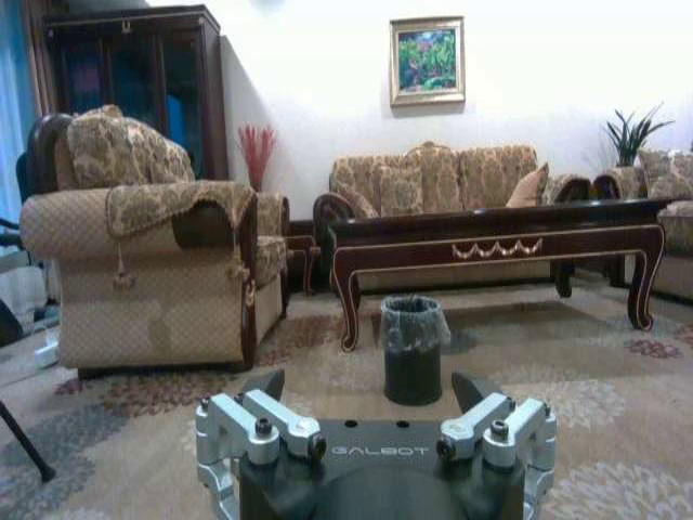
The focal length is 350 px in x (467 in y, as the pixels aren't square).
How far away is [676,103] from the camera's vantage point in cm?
357.8

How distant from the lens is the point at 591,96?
3.62 metres

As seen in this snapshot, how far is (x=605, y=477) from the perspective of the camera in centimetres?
88.0

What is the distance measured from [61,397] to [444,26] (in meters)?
3.79

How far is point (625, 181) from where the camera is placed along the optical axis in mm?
2485

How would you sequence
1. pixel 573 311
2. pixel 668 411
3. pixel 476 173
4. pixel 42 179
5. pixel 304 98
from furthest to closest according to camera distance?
pixel 304 98, pixel 476 173, pixel 573 311, pixel 42 179, pixel 668 411

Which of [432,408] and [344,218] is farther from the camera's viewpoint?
[344,218]

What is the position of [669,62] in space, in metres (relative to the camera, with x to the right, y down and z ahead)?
(3.234, -1.513, 3.547)

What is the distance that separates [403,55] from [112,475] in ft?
11.74

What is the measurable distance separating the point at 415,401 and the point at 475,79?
125.30 inches

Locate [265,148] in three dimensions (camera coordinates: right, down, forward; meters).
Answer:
(-0.894, -0.893, 3.695)

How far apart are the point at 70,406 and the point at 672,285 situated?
3.18 metres

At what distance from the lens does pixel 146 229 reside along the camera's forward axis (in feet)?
4.78

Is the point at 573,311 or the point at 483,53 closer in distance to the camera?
the point at 573,311

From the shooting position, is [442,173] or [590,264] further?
[442,173]

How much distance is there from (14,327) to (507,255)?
3046mm

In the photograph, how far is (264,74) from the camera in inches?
146.27

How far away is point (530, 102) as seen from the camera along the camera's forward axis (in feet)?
11.97

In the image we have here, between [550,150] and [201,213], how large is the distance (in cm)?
360.1

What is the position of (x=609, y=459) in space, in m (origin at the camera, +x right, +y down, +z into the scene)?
(0.693, 0.399, 0.932)

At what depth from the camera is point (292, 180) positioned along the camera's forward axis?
149.07 inches

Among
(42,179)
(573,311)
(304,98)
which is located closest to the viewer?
(42,179)

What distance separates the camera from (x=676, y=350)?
59.81 inches
